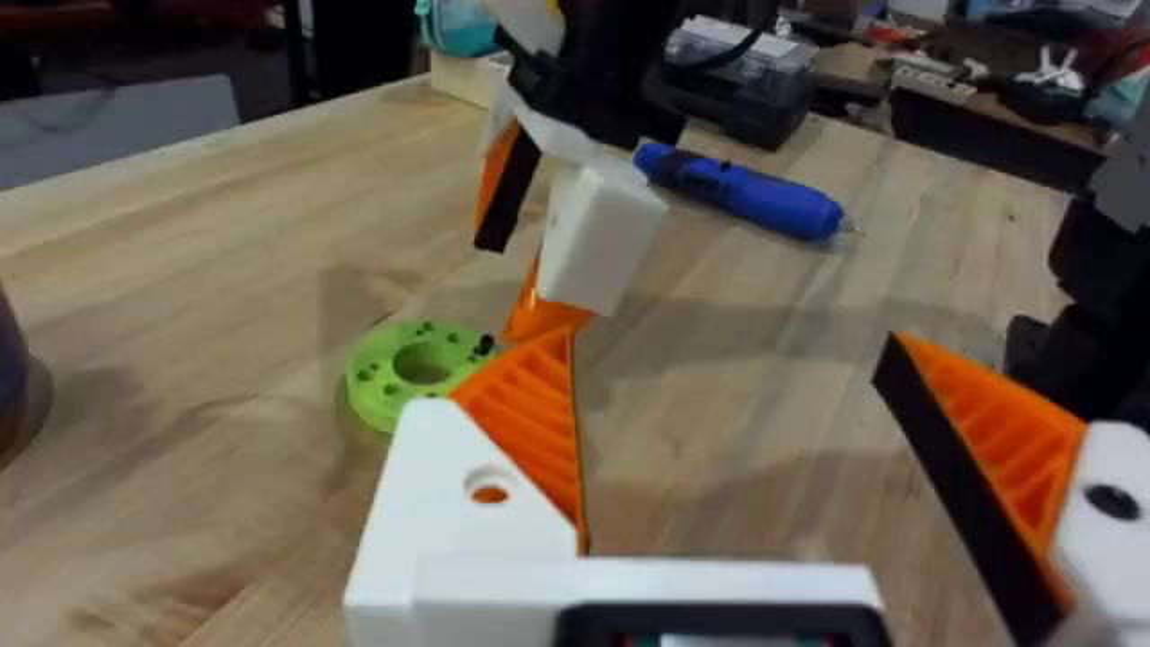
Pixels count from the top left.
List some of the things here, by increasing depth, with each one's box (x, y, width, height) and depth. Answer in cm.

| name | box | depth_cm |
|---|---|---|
| green round disc | [345, 320, 151, 115] | 38.5 |
| blue electric screwdriver | [634, 142, 209, 99] | 60.1 |
| white power strip | [891, 66, 87, 40] | 152.3 |

